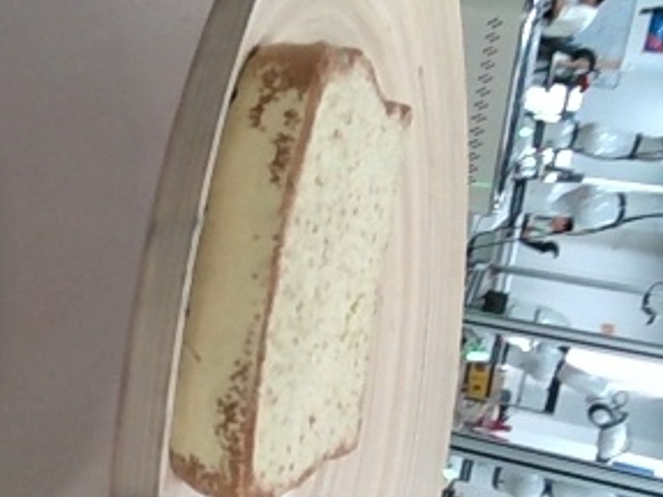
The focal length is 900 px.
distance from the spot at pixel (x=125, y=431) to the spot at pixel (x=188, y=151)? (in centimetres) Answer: Somewhere around 4.7 centimetres.
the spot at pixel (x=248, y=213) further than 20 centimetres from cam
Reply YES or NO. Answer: NO
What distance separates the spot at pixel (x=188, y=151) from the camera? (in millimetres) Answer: It's roughly 148 millimetres from the lens.
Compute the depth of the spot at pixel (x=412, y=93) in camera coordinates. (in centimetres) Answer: Looks like 28.8 centimetres.
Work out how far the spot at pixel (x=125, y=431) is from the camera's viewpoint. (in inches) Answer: Approximately 5.3 inches.
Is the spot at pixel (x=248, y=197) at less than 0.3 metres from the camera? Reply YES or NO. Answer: YES
